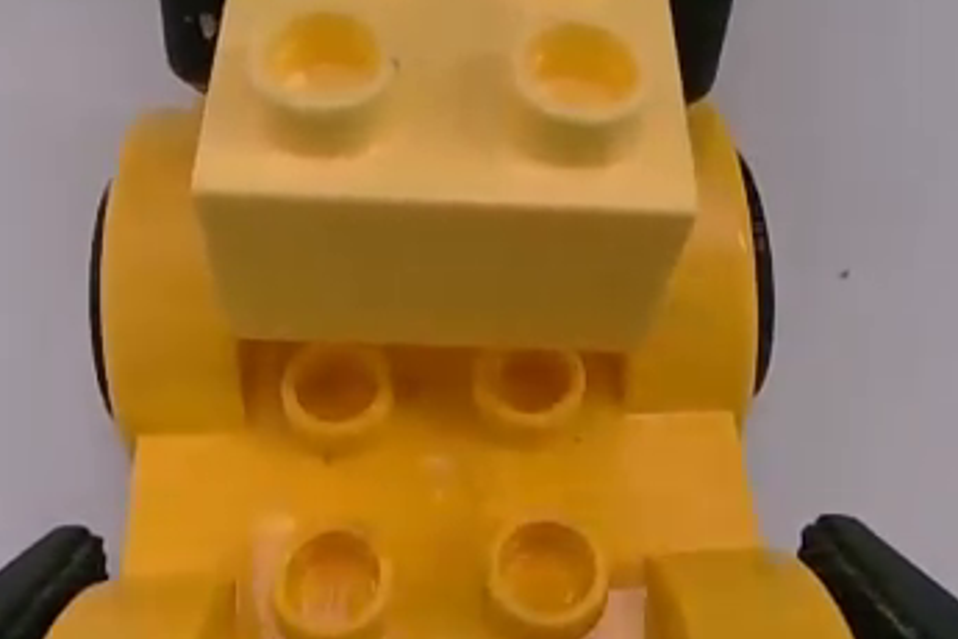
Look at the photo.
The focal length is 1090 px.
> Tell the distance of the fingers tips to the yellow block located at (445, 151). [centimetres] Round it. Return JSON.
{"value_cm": 4}
